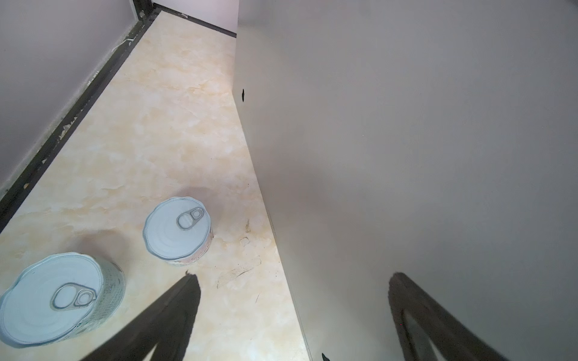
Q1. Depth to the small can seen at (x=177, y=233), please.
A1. Around 9.6 inches.

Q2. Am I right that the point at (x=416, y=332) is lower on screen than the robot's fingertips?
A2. Yes.

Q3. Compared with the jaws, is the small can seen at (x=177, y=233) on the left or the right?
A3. Left.

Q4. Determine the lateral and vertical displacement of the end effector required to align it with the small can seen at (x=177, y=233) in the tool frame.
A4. 5.4 inches left, 3.4 inches down.

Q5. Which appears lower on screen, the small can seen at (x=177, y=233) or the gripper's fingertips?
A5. The gripper's fingertips.

